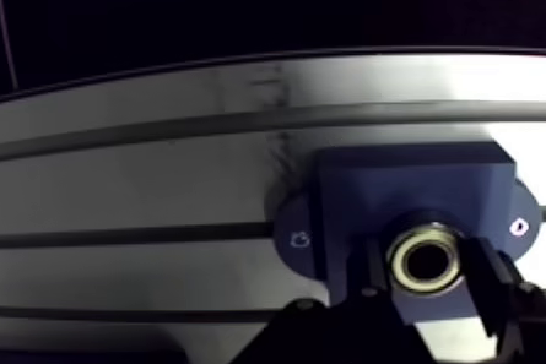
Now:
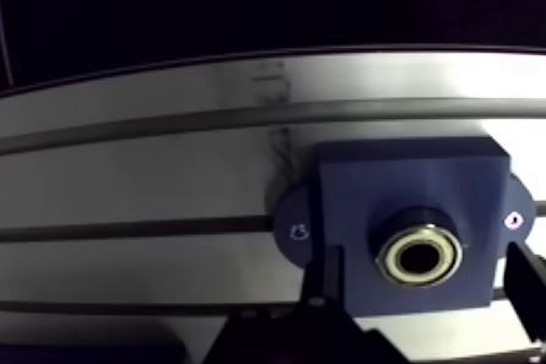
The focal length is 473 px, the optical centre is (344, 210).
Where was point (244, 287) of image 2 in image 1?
[246, 295]
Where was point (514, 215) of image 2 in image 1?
[519, 221]
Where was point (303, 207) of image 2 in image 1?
[304, 214]
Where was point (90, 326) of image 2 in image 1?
[90, 332]
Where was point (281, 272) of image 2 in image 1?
[282, 280]
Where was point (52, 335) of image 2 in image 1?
[53, 340]
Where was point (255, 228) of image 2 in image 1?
[256, 235]
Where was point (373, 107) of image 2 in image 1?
[375, 111]
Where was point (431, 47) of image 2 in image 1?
[433, 50]
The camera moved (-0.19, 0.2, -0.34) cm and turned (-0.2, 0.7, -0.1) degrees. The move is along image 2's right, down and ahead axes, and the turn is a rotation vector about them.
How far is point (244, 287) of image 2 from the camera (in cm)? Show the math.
In image 1: (246, 295)
Lens distortion: small
Without the rotation = (246, 295) rotated by (0.2, -0.7, 0.1) degrees = (240, 293)
Disparity in y = 293 - 287 = 6 px, too small to triangulate
Depth by eye ≈ 22.9 cm
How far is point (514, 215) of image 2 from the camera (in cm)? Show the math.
In image 1: (519, 221)
Lens distortion: too large to triangulate
Depth by eye ≈ 20.7 cm
